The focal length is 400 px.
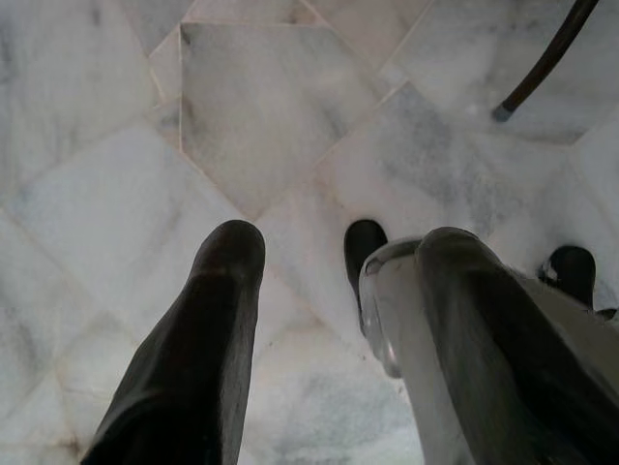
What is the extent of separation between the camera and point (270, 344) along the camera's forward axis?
65.4cm

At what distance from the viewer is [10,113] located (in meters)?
0.68

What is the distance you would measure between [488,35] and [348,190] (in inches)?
12.91

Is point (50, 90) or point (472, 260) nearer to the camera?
point (472, 260)

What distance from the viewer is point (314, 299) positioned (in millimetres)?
647

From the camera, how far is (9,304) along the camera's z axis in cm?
68.7

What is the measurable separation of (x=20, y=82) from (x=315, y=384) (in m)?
0.72

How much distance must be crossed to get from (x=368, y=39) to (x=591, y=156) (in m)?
0.40

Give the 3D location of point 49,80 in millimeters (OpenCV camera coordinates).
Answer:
(-453, -252, 671)

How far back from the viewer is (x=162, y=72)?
0.66 metres

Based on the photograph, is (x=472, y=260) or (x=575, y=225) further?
(x=575, y=225)

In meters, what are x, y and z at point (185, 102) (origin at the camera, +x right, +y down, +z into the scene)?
(-0.214, -0.209, 0.653)

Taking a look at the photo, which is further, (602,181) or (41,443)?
(41,443)

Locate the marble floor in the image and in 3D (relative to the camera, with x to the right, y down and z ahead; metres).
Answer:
[243,127], at (-0.116, -0.166, 0.648)

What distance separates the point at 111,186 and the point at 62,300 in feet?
0.72

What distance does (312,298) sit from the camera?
0.65 meters

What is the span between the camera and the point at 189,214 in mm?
658

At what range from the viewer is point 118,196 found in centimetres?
66.6
